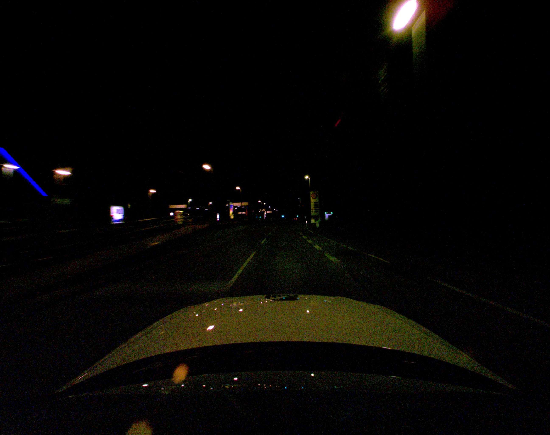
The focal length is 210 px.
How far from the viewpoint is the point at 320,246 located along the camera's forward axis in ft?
34.3

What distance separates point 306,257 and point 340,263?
133 centimetres

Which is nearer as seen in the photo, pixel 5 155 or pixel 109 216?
pixel 5 155

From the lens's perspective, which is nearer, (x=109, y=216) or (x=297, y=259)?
(x=297, y=259)

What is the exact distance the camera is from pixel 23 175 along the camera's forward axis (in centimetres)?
2966

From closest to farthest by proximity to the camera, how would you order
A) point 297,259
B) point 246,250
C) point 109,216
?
point 297,259
point 246,250
point 109,216

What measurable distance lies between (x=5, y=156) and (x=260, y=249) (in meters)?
41.5

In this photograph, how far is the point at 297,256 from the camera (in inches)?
306

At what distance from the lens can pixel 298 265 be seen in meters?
6.32

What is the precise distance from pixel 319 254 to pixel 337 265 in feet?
6.11

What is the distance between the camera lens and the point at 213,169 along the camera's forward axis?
1468cm

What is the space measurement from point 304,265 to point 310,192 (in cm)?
3318

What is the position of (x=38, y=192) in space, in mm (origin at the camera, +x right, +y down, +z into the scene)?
(-36746, -3649, 31488)

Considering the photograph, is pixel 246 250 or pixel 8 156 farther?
pixel 8 156

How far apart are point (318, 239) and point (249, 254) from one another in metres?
6.78

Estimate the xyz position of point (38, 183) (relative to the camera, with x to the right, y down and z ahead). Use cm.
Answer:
(-4301, -579, 3686)

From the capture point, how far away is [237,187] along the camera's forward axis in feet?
80.8

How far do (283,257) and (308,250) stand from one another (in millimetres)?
1717

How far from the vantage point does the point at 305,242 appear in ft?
41.2

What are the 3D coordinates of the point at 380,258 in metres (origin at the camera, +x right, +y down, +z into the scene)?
(3.33, 1.36, 6.76)

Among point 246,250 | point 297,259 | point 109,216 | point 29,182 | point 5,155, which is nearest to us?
point 297,259

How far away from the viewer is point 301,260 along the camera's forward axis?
697 centimetres

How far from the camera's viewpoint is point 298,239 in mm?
13911
